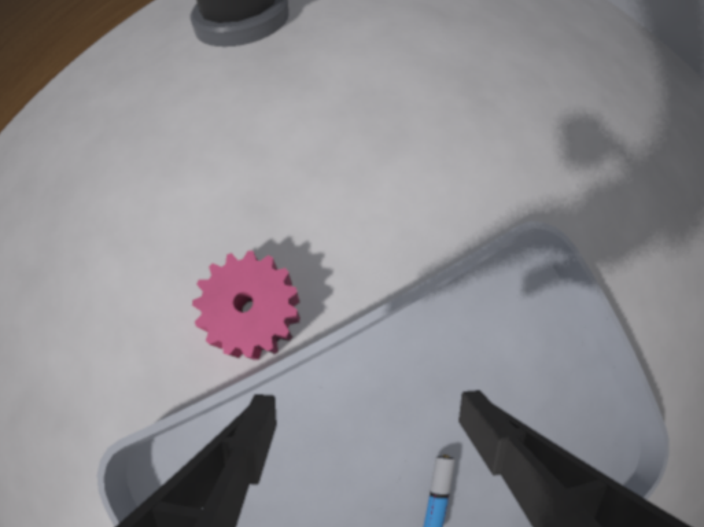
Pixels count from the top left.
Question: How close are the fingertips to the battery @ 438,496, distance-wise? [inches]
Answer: Estimated at 3.9 in.

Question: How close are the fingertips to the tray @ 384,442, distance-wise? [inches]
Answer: Estimated at 3.4 in.

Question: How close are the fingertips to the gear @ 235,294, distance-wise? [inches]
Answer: Estimated at 4.0 in.

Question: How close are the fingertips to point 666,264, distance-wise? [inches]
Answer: Estimated at 11.1 in.

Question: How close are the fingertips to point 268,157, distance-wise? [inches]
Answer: Estimated at 7.1 in.

